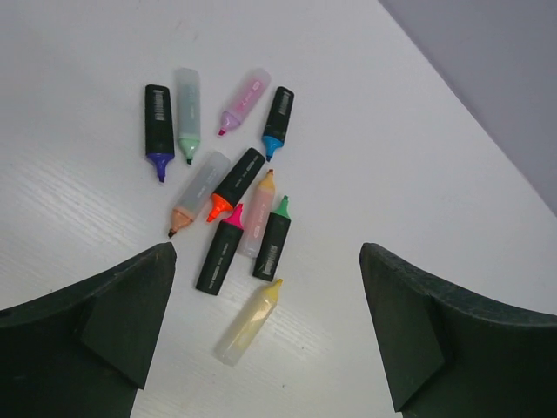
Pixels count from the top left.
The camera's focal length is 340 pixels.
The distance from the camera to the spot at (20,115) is 28.8 cm.
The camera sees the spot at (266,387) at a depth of 35.9 cm.
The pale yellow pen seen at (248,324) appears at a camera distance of 36.0 cm.
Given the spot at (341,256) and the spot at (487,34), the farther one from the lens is the spot at (487,34).
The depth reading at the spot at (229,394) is 33.9 cm.
